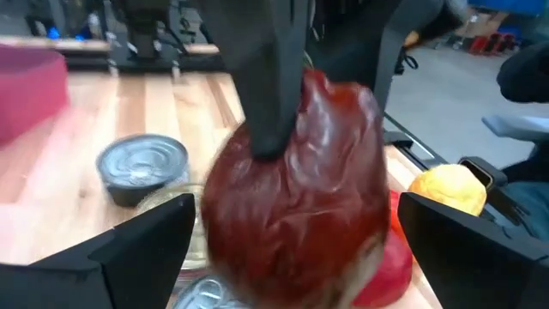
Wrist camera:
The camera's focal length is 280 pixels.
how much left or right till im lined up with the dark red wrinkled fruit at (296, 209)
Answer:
left: 0.4 cm
